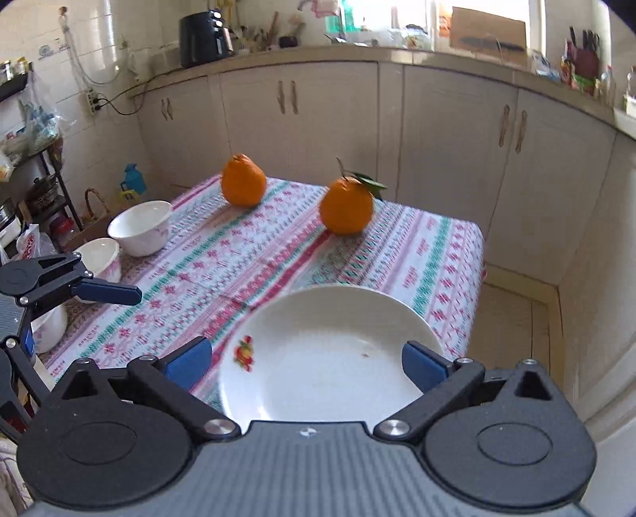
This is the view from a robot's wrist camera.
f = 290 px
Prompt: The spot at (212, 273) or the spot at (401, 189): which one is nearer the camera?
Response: the spot at (212, 273)

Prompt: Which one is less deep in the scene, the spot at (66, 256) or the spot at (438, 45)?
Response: the spot at (66, 256)

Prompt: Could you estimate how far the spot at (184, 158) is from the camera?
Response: 157.4cm

